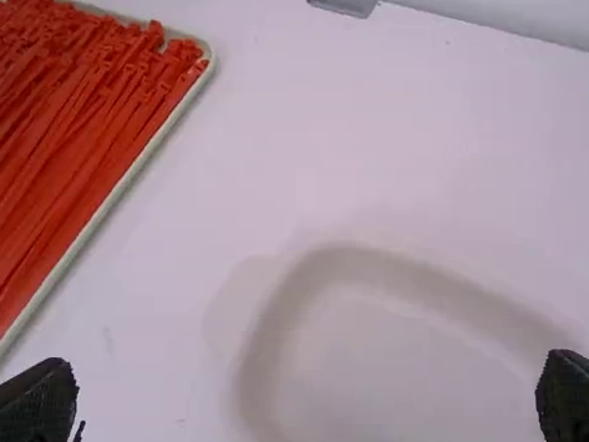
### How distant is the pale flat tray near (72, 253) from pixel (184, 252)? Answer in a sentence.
The estimated distance from the pale flat tray near (72, 253) to pixel (184, 252) is 7.6 centimeters.

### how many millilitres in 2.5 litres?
2500 ml

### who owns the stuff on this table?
can't tell from the photo

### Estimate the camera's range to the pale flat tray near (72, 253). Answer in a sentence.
From the viewpoint of this photo, the pale flat tray near (72, 253) is 33.7 centimeters away.

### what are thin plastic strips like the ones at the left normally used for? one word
fastening

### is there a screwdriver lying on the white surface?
no, no screwdriver there

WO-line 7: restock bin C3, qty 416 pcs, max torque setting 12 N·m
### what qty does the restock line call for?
416 pcs

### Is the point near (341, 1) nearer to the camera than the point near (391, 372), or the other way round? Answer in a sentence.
Between the point near (391, 372) and the point near (341, 1), the one that comes first in depth is the point near (391, 372).

